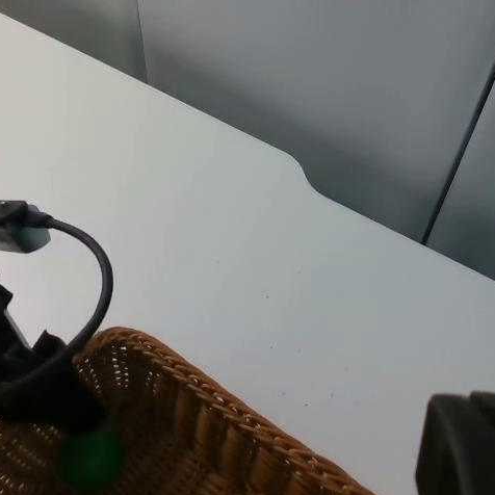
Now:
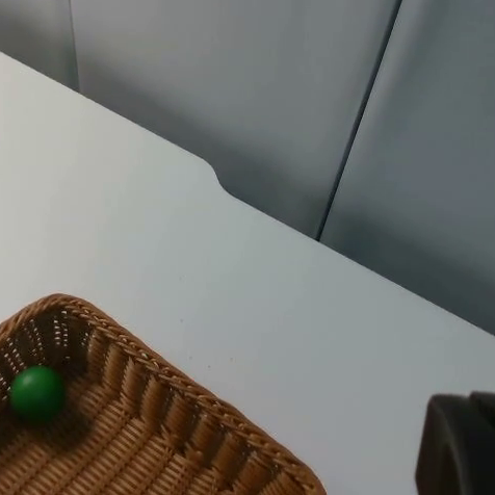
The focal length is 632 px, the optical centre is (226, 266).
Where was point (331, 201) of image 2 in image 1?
[440, 197]
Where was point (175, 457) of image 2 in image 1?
out of view
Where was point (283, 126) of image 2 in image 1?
[383, 112]
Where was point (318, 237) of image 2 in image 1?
[425, 240]
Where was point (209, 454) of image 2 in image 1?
out of view
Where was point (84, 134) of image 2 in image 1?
[154, 131]
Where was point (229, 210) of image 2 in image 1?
[319, 213]
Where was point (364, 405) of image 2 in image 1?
hidden
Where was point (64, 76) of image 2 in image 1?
[130, 64]
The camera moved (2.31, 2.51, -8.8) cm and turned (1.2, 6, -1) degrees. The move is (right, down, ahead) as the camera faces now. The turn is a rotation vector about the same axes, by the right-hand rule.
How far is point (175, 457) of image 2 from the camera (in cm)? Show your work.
In image 1: out of view, so can't triangulate
Depth: about 51.1 cm
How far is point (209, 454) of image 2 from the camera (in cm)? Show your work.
In image 1: out of view, so can't triangulate
Depth: about 50.1 cm
